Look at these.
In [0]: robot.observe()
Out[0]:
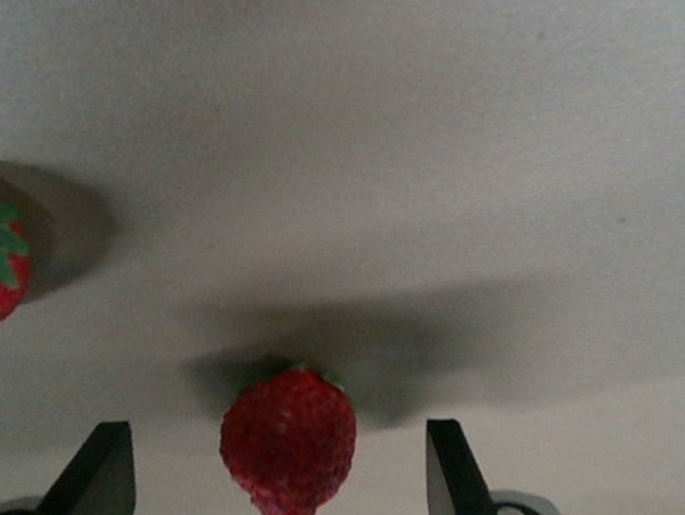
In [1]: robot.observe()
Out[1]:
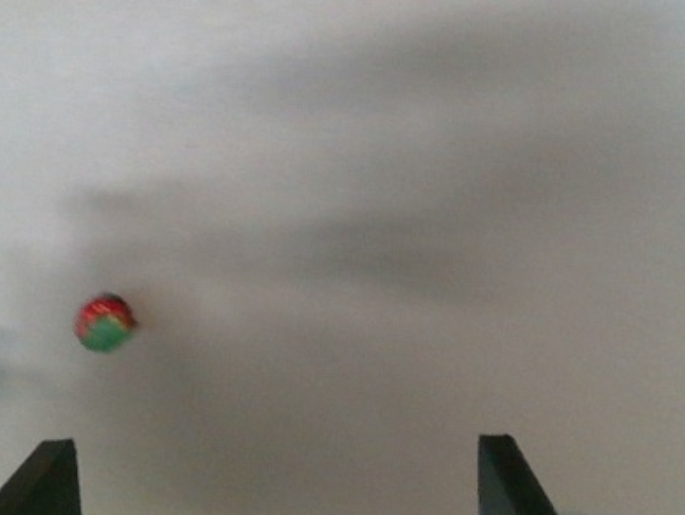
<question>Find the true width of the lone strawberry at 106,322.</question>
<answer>3.8 cm</answer>
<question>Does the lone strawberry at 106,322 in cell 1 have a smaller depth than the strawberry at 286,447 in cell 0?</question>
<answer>no</answer>
